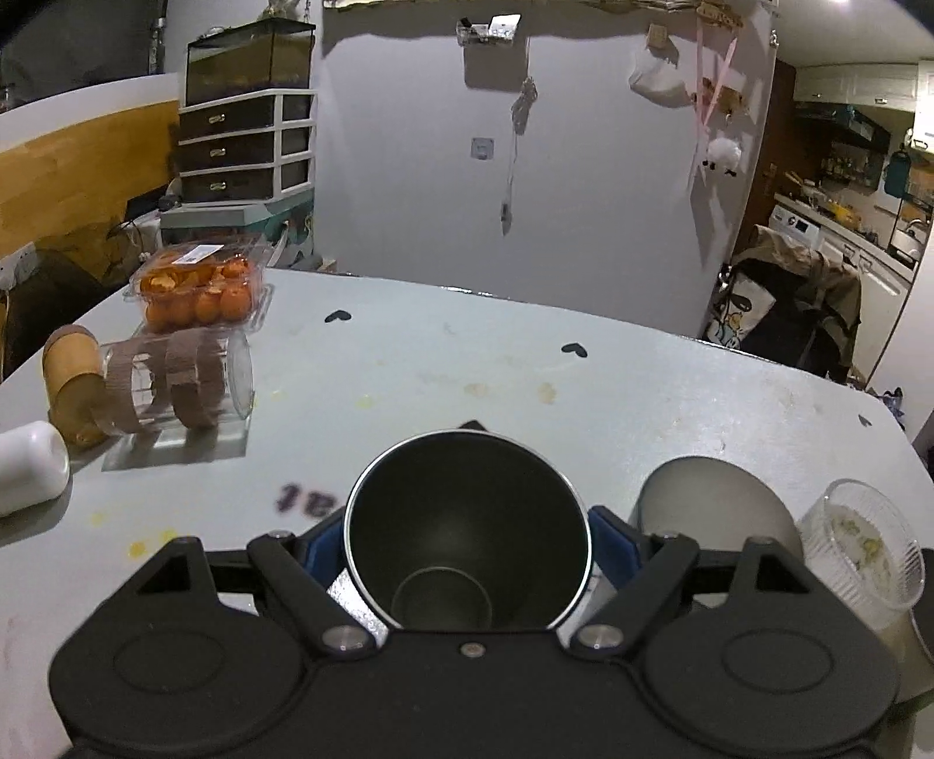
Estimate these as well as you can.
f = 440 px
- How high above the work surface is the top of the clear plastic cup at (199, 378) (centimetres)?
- The top of the clear plastic cup at (199, 378) is 7.5cm above the work surface.
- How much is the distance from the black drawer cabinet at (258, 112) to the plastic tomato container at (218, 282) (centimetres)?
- The segment joining the black drawer cabinet at (258, 112) and the plastic tomato container at (218, 282) has a length of 66.8cm.
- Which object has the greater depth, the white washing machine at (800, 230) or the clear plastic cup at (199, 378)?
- Of the white washing machine at (800, 230) and the clear plastic cup at (199, 378), the one farther from the camera is the white washing machine.
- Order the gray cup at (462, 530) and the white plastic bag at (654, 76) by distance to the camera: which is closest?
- In the depth comparison of the gray cup at (462, 530) and the white plastic bag at (654, 76), the closer one is the gray cup.
